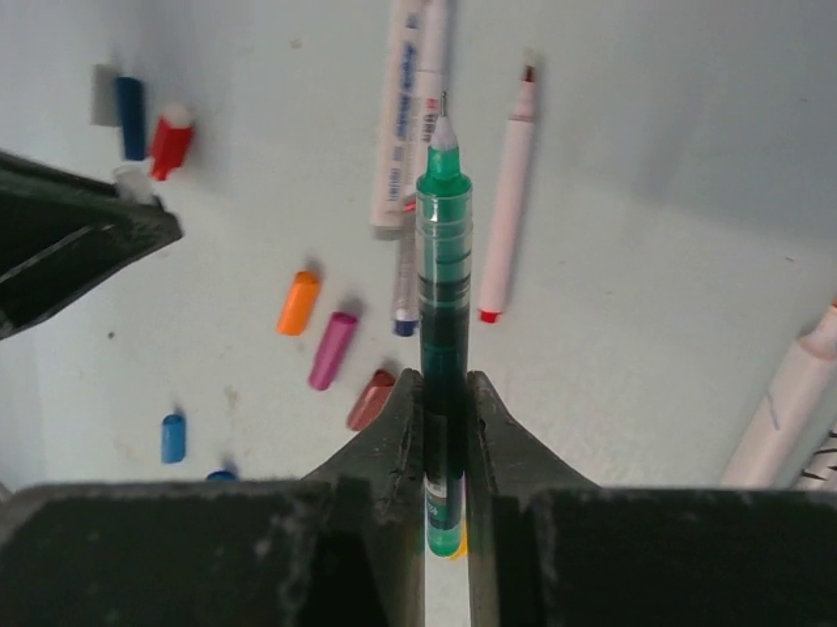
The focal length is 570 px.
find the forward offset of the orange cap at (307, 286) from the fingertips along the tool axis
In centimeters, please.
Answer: 8.8 cm
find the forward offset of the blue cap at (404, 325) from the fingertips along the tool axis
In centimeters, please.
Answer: 5.9 cm
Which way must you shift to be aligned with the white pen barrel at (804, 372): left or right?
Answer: Right
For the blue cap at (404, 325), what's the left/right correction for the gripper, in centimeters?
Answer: Left 1.7 cm
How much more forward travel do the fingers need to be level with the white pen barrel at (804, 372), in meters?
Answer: 0.005 m
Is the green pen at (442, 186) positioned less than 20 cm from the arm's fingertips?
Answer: Yes
